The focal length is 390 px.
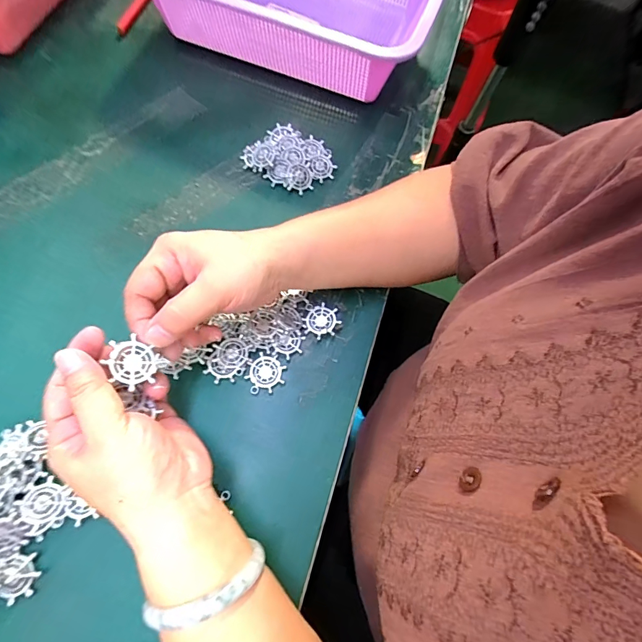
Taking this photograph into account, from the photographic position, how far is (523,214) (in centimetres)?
27.9

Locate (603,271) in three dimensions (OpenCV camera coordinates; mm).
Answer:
(145, -26, 202)

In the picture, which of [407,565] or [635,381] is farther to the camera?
[407,565]

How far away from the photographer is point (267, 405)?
0.312 m

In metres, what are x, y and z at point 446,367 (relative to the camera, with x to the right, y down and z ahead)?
(0.082, 0.030, 0.255)

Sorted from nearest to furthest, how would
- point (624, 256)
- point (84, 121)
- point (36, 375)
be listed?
point (624, 256) → point (36, 375) → point (84, 121)

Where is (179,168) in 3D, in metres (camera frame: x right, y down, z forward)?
(-0.139, -0.149, 0.383)

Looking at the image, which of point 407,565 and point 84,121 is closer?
point 407,565

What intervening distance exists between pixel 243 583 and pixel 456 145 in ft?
3.192

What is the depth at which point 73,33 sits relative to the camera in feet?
1.433

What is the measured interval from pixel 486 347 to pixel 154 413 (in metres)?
0.211

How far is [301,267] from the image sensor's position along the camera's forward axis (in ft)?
0.936

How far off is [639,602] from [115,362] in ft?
0.829

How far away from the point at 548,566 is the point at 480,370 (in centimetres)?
10.8

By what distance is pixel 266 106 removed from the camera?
41.6cm

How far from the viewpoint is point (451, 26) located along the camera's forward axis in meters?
0.485

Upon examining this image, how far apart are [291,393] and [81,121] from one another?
1.120 feet

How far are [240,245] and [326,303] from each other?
0.359ft

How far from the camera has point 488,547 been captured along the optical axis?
16.9 centimetres

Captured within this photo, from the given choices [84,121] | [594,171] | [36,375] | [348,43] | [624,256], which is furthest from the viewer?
[84,121]

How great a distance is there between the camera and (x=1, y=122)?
38.6cm

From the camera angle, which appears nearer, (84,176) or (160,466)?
(160,466)

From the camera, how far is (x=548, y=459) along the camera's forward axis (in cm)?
17.8
